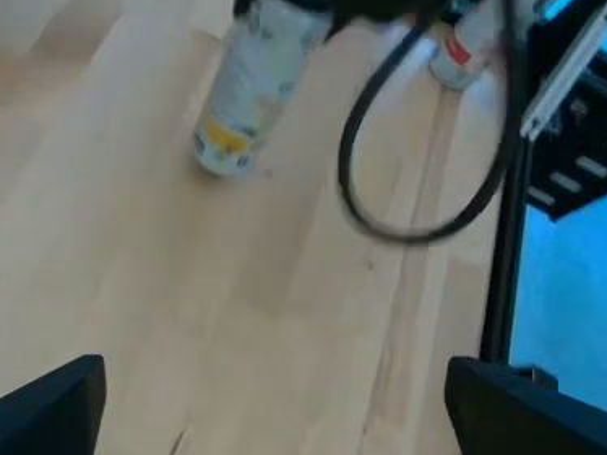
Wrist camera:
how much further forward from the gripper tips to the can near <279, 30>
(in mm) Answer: The can near <279, 30>: 264 mm.
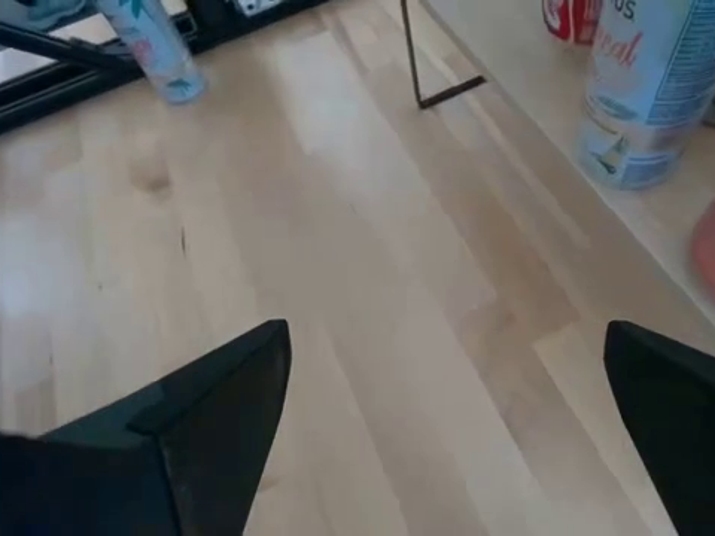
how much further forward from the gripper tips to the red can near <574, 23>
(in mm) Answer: The red can near <574, 23>: 227 mm.
